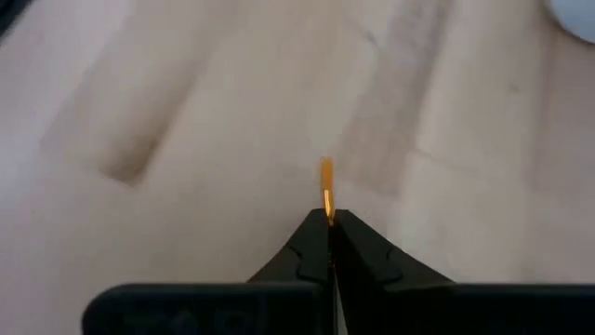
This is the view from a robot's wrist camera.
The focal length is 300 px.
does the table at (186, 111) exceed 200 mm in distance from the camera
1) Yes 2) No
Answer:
2
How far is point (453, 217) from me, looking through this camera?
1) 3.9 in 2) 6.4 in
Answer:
1
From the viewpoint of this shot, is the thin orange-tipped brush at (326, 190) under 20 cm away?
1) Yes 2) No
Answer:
1
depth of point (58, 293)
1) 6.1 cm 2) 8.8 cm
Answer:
2
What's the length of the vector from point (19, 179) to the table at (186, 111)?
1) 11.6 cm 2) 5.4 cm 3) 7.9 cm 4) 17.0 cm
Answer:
2
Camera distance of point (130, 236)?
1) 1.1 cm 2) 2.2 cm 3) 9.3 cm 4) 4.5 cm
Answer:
3
